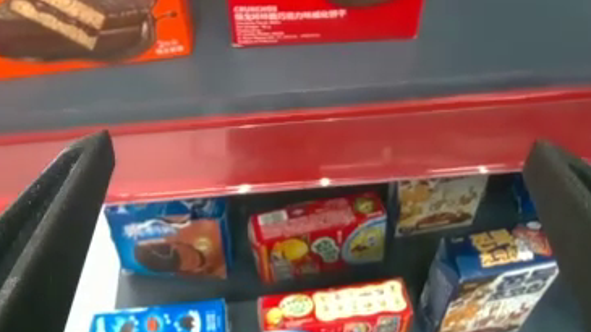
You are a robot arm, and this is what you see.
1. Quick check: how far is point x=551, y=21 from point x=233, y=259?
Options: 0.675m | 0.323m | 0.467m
0.467m
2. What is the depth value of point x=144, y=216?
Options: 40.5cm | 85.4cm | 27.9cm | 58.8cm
58.8cm
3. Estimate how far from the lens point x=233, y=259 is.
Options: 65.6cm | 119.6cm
65.6cm
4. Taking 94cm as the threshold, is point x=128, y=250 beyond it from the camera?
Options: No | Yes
No
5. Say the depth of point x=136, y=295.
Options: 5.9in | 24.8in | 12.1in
24.8in
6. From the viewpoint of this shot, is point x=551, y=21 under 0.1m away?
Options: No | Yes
No
